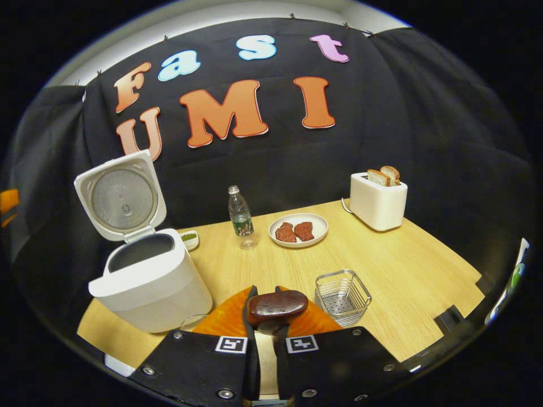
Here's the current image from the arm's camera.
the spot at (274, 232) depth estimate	60.9 centimeters
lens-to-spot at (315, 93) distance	65.4 centimeters
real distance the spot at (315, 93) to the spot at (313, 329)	88.1 centimeters
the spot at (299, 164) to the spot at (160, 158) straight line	65.3 centimeters
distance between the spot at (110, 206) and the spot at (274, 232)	52.0 centimeters
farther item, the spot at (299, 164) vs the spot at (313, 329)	the spot at (299, 164)
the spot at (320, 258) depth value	44.6 centimeters
